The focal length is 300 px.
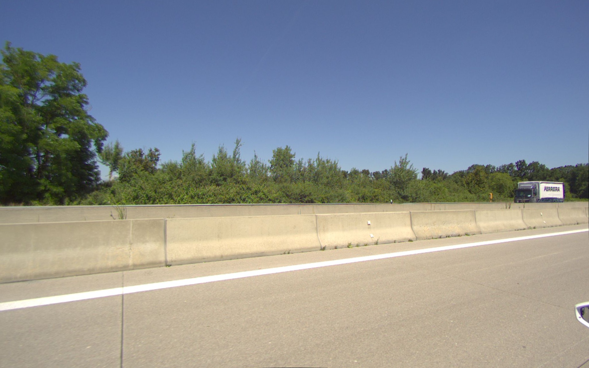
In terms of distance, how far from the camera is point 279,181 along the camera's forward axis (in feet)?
129

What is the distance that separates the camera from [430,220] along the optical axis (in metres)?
9.85

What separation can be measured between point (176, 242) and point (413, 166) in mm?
44112

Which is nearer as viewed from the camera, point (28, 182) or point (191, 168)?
point (28, 182)

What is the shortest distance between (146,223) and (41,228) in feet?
5.01

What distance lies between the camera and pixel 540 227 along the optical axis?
12.3m

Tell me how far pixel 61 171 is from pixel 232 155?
1661cm

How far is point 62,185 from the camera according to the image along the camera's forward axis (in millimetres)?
24706

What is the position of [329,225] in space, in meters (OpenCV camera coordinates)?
(0.84, 0.97, 7.77)

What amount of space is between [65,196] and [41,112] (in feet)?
23.5

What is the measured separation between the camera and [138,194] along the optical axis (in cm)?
2752

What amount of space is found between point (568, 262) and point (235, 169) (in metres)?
31.3

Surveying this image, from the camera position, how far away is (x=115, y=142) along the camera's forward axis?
33755mm

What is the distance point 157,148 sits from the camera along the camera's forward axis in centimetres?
3320

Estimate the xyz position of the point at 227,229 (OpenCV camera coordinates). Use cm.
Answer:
(-148, 87, 640)

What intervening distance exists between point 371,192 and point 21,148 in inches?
1435

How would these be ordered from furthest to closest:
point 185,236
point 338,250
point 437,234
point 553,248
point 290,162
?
point 290,162
point 437,234
point 553,248
point 338,250
point 185,236

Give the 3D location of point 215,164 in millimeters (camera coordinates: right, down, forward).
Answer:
(-9309, -2426, 34737)

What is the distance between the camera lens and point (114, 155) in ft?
111

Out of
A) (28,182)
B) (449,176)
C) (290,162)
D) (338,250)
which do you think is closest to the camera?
(338,250)

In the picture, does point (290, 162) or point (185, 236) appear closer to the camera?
point (185, 236)

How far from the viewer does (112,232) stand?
5.34 m

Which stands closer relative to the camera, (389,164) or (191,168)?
(191,168)
